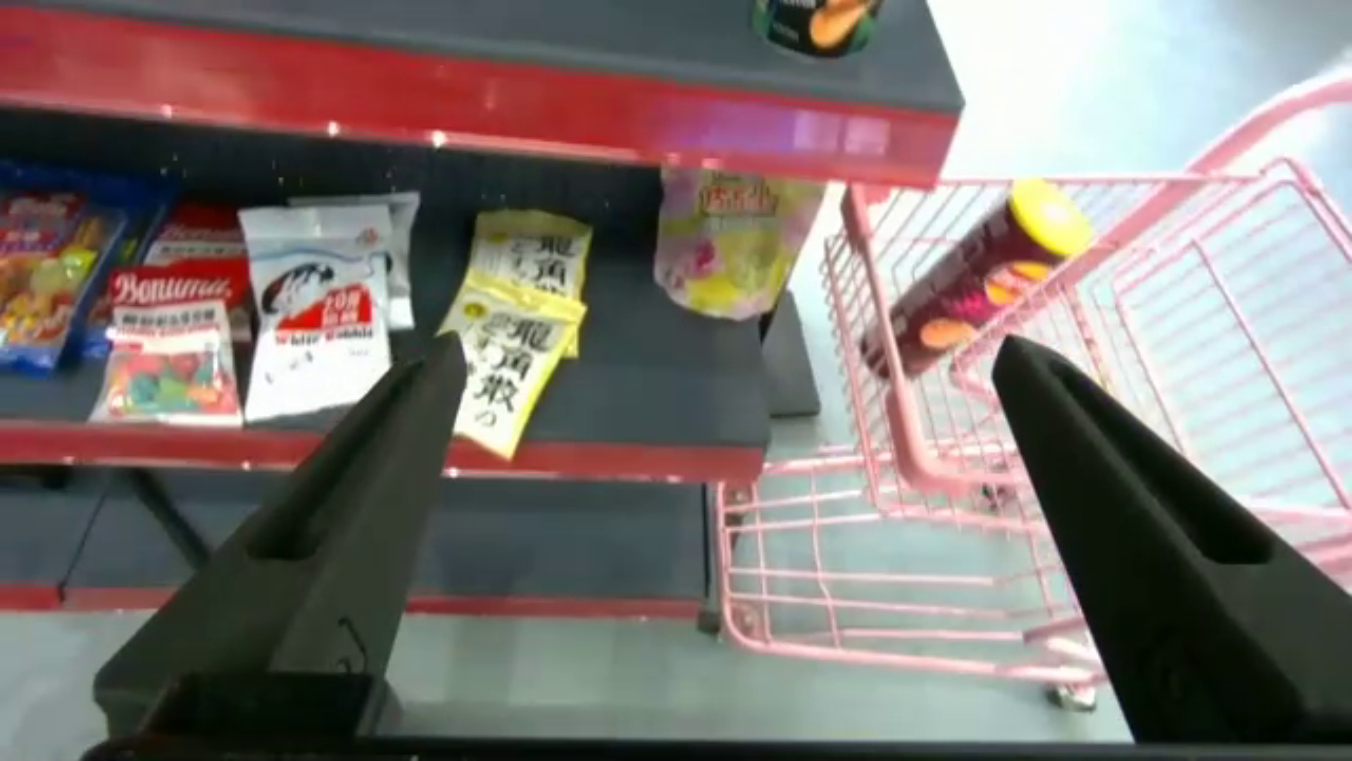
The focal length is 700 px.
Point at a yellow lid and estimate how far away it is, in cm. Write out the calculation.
Pixel: (1048, 218)
Endpoints: (1015, 182), (1082, 250)
Apparent size = sqrt((1082 - 1015)**2 + (250 - 182)**2) = 95 px
Real size ~ 6.8 cm
Distance = focal length * real size / apparent size = 700 * 6.8 / 95 = 50.1 cm
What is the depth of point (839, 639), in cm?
113.1
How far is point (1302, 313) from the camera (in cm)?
179.5
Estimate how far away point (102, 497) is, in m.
0.98
